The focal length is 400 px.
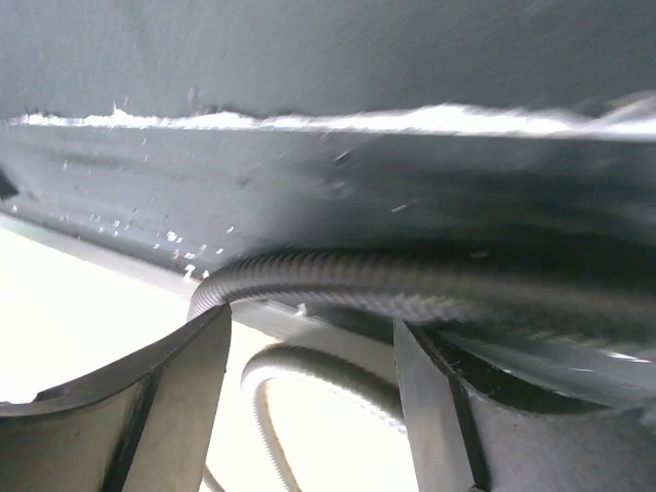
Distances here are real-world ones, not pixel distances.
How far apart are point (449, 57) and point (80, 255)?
282mm

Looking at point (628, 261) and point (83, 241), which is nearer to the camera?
point (628, 261)

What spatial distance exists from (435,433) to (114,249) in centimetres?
23.0

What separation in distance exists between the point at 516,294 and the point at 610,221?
0.89 inches

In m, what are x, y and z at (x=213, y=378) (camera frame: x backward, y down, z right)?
(-0.124, 0.040, -0.038)

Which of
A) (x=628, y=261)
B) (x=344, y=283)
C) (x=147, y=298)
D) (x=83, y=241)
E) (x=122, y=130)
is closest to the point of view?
(x=628, y=261)

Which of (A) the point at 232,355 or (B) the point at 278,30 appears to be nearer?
(B) the point at 278,30

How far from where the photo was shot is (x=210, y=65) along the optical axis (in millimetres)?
94

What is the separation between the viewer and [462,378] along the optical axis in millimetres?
83

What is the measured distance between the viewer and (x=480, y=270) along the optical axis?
0.287 feet

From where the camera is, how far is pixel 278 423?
0.229 meters

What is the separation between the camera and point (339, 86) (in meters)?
0.079

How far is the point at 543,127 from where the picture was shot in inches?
2.53

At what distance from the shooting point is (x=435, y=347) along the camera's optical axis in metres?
0.103

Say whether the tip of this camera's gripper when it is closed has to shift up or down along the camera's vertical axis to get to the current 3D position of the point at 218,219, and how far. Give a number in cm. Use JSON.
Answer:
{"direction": "up", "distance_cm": 3.4}

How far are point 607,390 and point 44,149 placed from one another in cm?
22.6

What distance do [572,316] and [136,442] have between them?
0.089m

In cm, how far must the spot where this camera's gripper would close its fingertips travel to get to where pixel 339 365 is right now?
2.2

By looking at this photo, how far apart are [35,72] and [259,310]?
121 mm

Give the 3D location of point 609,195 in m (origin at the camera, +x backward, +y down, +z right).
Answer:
(-0.066, -0.009, 0.046)

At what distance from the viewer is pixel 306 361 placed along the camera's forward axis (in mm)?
158

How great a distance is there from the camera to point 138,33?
10.0 centimetres

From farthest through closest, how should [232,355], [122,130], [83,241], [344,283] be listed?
[83,241] > [232,355] > [122,130] > [344,283]

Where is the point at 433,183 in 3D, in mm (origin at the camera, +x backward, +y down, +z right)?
(-83, -13, 20)

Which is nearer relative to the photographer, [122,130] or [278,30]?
[278,30]

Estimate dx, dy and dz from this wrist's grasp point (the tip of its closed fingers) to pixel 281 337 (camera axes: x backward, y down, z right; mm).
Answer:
(-23, 13, -15)

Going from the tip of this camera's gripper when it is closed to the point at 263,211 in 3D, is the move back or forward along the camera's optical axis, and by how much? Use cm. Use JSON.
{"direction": "back", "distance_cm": 2.8}
